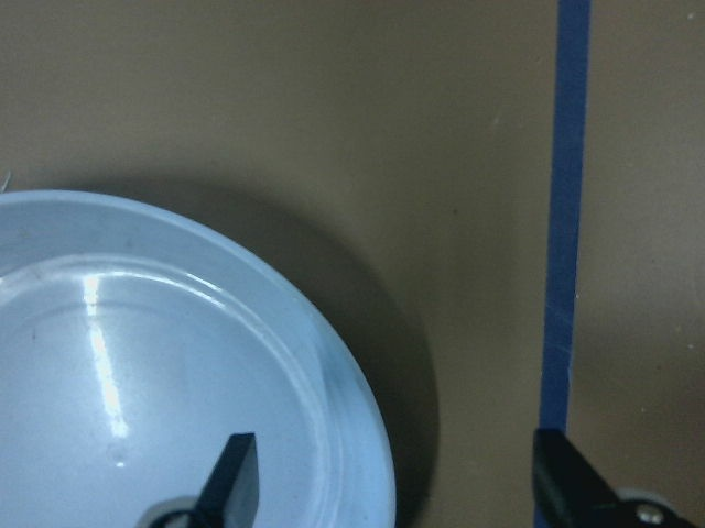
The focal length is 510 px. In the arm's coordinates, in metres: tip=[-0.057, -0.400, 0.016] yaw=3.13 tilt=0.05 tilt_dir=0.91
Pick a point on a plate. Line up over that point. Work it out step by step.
Plate: at (165, 384)
Going straight down, the gripper lands at: (392, 441)
Error right in the picture ≈ -0.079 m
Error up in the picture ≈ 0.015 m
Picture right, in the arm's axes = (cos(yaw), sin(yaw)) = (cos(3.13), sin(3.13)) = (-1.000, 0.012)
Picture up, in the arm's axes = (-sin(yaw), cos(yaw)) = (-0.012, -1.000)
Move = error right × picture right + error up × picture up = -0.079 × (-1.000, 0.012) + 0.015 × (-0.012, -1.000) = (0.079, -0.016) m
Target = tip + move = (-0.057, -0.400) + (0.079, -0.016) = (0.022, -0.416) m
Length of the move = √(0.079² + (-0.016)²) = 0.081 m
Lined up before moving (within 0.02 m)? 0.081 ≥ 0.02, so no
